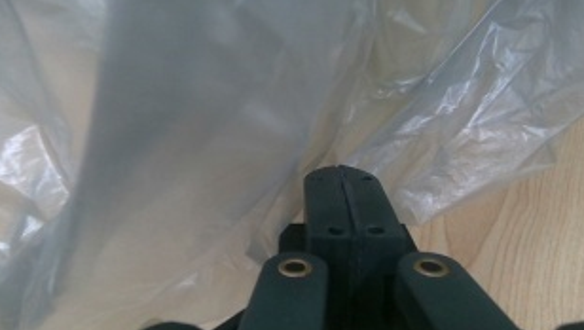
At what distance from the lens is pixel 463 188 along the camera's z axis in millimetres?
165

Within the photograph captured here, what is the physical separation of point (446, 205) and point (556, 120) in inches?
2.38

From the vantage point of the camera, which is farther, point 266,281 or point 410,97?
point 410,97

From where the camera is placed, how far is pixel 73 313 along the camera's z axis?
15.8 centimetres

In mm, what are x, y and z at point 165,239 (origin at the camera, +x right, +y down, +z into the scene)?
(-49, 29, 158)

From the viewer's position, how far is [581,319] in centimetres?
13.8

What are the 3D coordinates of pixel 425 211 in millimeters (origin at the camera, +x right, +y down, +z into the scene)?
(53, 19, 163)

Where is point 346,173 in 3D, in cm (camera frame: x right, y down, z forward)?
(1.6, 0.3, 12.0)

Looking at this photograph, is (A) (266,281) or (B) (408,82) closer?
(A) (266,281)

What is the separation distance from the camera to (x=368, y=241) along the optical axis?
80 millimetres

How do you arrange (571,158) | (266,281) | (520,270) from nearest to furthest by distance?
(266,281) < (520,270) < (571,158)

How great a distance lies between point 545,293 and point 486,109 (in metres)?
0.071

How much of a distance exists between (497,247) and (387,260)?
99 millimetres

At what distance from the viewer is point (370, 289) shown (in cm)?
8.1

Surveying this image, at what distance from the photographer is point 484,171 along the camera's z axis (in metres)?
0.165

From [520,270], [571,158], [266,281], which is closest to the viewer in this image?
[266,281]

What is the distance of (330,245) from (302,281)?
14 millimetres

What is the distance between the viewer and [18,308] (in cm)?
16.3

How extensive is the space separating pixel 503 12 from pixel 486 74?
2.3cm

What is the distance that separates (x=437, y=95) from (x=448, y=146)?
0.021 meters

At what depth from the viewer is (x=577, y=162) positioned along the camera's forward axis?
17.2 cm

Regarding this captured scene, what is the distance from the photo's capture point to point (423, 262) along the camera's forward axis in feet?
0.242

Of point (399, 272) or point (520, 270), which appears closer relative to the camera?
point (399, 272)
